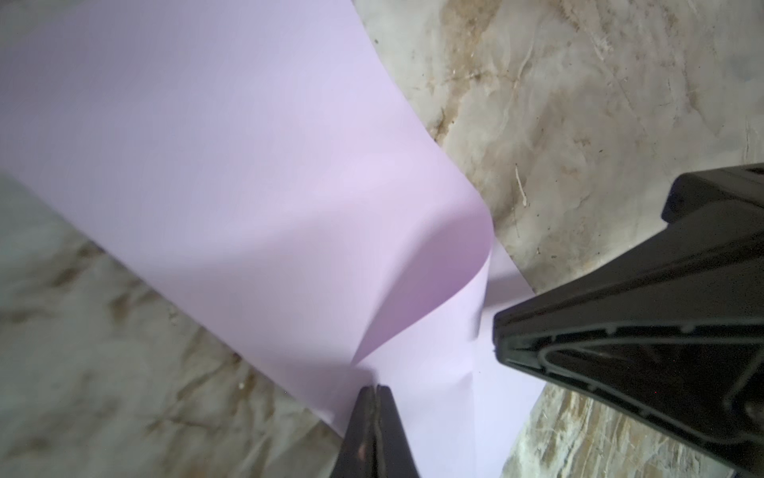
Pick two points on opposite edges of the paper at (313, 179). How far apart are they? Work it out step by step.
Real size ≈ 9.8 cm
Edges: (202, 323), (391, 81)
Size in the image = √((391 - 202)² + (323 - 81)²) = 307 px
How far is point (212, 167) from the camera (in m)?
0.075
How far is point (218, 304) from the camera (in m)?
0.077
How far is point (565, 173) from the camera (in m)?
0.145
